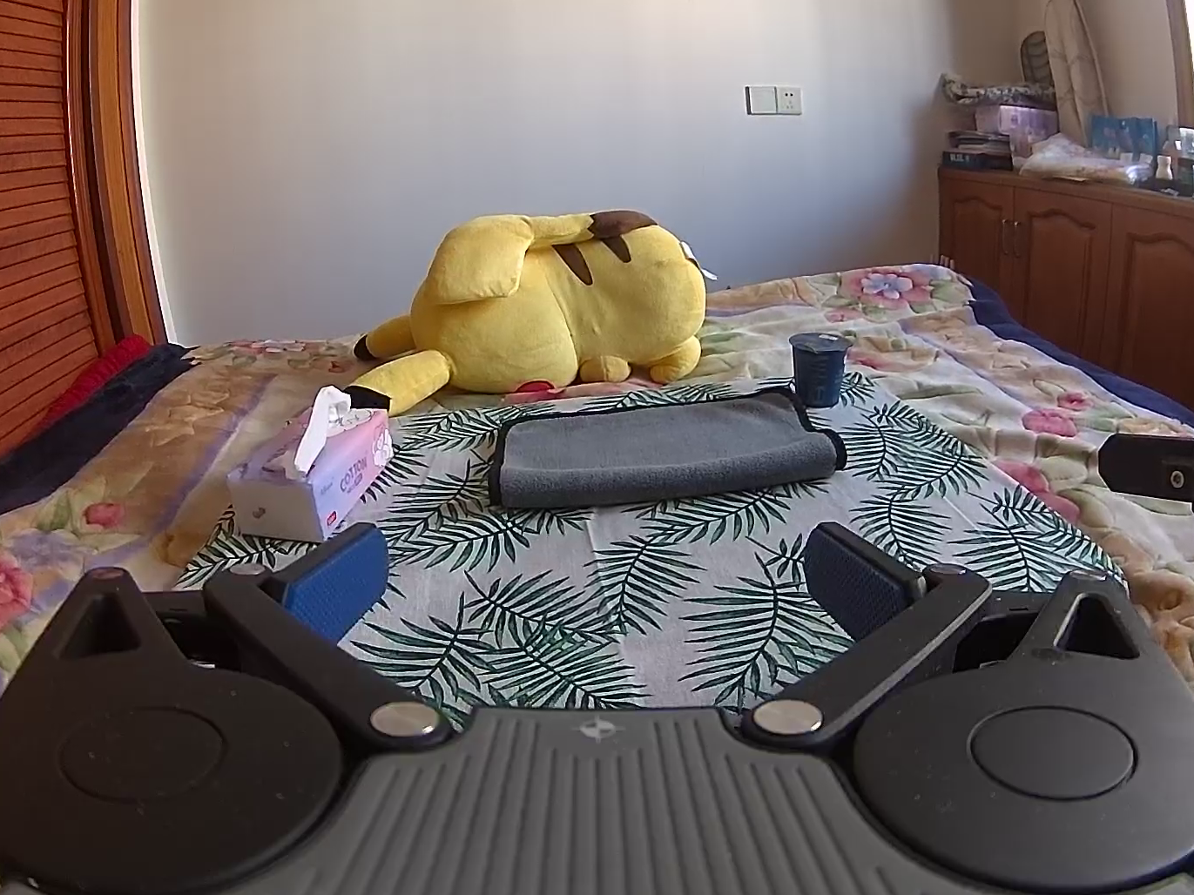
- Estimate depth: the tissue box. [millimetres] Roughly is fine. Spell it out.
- four hundred fifty-eight millimetres
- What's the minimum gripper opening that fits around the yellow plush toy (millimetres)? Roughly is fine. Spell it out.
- two hundred sixteen millimetres
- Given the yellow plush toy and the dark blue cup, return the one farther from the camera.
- the yellow plush toy
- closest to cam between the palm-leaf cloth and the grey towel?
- the palm-leaf cloth
